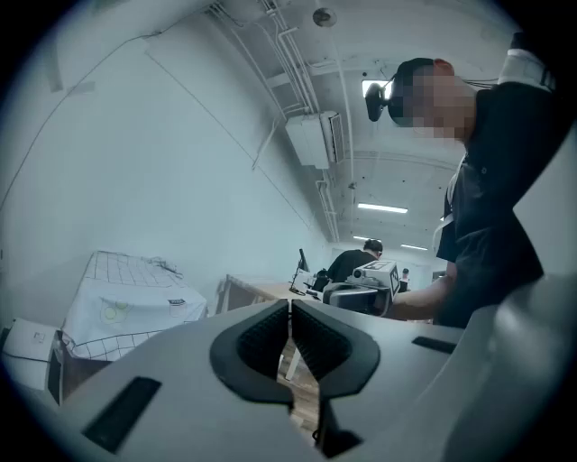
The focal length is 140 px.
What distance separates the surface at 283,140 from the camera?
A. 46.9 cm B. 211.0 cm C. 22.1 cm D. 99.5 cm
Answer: B
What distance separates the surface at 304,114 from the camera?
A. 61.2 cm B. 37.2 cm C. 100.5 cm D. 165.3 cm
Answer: D
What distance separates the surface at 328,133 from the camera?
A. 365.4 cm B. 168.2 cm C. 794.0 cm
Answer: B
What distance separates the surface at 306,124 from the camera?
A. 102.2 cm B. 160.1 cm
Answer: B
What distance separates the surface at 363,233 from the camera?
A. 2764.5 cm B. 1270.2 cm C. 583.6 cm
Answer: C
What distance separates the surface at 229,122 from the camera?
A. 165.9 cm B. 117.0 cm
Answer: B
